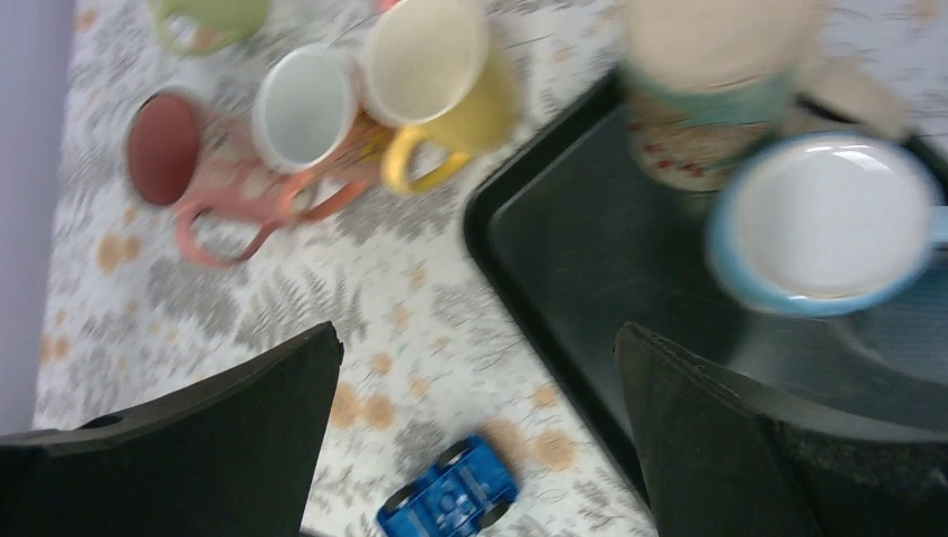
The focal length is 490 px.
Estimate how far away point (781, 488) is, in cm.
6.7
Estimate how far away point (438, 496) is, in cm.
34.0
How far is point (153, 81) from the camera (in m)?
0.539
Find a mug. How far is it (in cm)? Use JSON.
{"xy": [827, 224], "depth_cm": 20.5}
